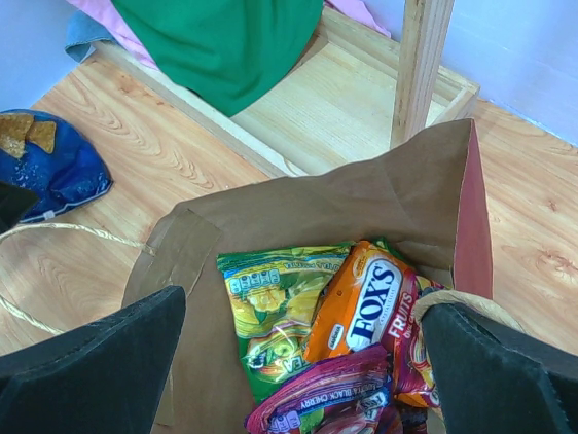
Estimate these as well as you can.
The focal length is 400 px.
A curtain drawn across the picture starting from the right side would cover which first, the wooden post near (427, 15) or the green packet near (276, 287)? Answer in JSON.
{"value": "the wooden post"}

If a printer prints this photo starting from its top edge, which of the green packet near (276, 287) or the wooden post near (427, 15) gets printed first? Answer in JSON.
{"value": "the wooden post"}

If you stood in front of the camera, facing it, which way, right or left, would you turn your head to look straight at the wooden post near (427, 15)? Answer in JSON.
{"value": "left"}

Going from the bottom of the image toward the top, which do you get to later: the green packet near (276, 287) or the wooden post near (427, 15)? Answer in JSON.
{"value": "the wooden post"}

